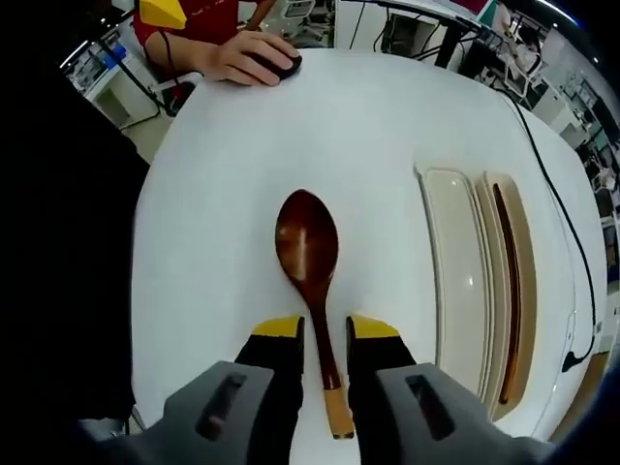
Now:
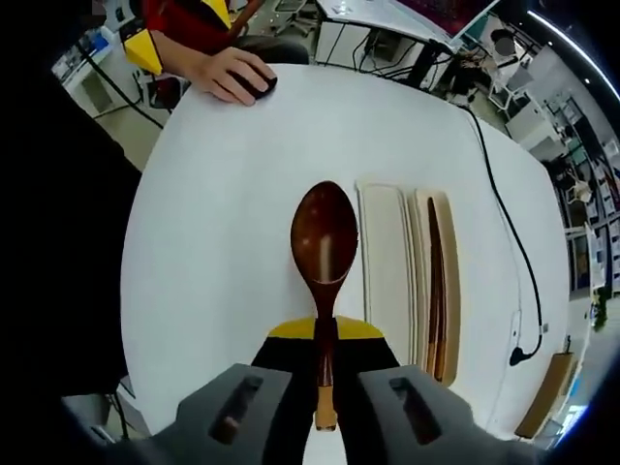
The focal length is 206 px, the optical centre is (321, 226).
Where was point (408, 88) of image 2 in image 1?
[442, 70]
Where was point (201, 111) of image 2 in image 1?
[218, 98]
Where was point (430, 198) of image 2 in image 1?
[495, 184]
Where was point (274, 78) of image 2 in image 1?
[298, 57]
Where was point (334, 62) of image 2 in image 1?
hidden
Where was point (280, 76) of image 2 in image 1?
[304, 57]
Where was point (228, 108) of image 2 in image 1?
[248, 92]
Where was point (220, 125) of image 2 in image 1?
[239, 108]
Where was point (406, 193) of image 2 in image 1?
[472, 177]
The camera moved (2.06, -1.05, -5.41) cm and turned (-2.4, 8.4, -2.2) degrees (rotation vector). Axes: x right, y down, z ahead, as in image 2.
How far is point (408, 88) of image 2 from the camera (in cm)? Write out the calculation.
Same point in image 1: (442, 70)
Lens distortion: too large to triangulate
Depth by eye: about 31.6 cm
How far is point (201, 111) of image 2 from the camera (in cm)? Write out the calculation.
Same point in image 1: (218, 98)
Lens distortion: too large to triangulate
Depth by eye: about 22.8 cm
